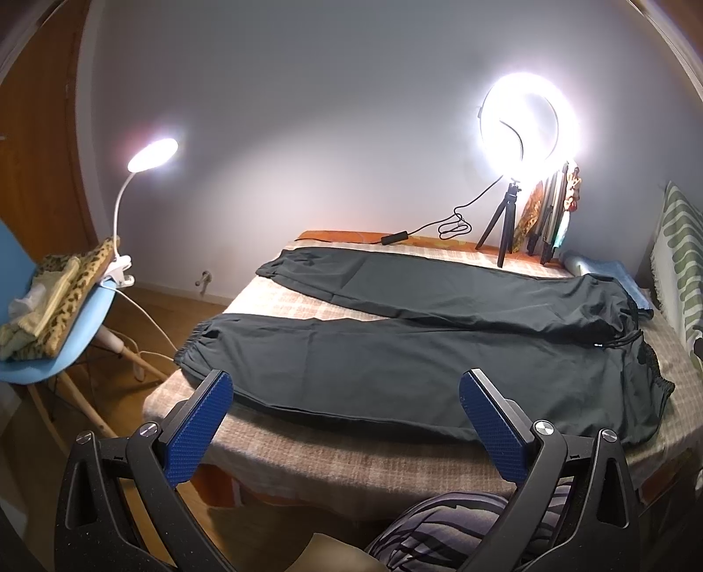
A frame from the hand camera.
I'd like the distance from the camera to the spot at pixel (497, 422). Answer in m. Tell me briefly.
About 0.072m from the camera.
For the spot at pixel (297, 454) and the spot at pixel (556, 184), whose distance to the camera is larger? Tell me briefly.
The spot at pixel (556, 184), by depth.
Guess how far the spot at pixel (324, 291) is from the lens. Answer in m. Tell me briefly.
Approximately 0.470m.
